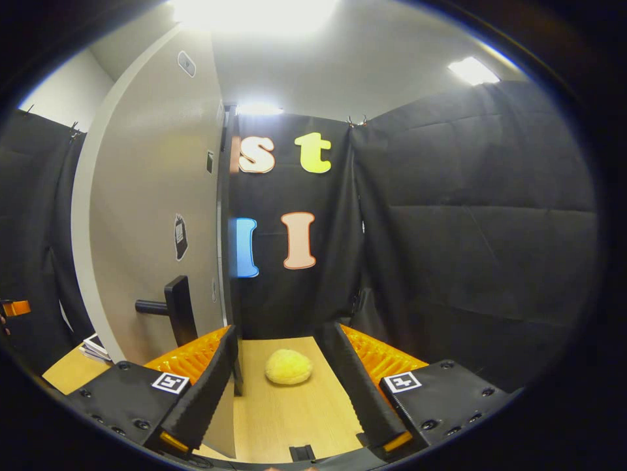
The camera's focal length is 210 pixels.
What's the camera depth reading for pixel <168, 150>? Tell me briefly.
Around 7.1 inches.
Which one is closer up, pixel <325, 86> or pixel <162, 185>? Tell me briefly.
Pixel <162, 185>, I think.
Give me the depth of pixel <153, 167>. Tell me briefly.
Maybe 6.2 inches.
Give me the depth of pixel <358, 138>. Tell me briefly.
39.8 inches, roughly.
